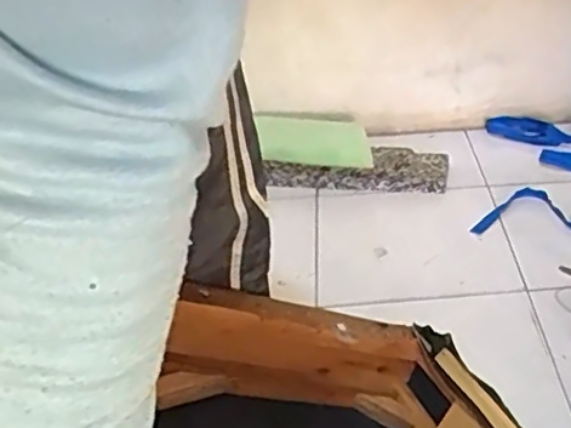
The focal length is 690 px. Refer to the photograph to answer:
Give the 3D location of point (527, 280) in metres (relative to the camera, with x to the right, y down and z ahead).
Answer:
(0.461, 0.125, 1.243)

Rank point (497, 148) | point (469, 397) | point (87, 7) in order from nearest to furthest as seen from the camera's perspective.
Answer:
1. point (87, 7)
2. point (469, 397)
3. point (497, 148)

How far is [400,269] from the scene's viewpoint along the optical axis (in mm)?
1331

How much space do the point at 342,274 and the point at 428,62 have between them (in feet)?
2.107

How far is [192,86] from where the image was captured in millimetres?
256

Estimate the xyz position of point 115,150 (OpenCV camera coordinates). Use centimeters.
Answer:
(-5.4, -2.1, 26.5)

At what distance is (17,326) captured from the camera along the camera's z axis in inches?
10.92

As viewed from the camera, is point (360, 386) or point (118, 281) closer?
point (118, 281)

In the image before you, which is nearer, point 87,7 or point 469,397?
point 87,7

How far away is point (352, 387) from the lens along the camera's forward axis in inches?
37.25

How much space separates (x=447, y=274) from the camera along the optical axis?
1.288m

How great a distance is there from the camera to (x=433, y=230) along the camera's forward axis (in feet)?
4.651

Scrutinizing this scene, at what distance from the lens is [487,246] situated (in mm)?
1362

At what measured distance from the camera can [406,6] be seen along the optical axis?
1.619 m

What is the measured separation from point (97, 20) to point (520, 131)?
5.308 ft

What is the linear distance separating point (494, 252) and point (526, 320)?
226mm

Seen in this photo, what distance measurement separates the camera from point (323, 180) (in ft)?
5.209

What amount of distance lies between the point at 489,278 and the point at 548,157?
1.573ft

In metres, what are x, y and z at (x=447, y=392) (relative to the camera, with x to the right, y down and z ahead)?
(0.213, 0.235, 0.872)

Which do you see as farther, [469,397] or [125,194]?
[469,397]

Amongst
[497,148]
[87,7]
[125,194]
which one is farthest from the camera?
[497,148]

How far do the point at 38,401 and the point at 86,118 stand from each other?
11.0cm

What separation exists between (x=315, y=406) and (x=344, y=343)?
95 millimetres
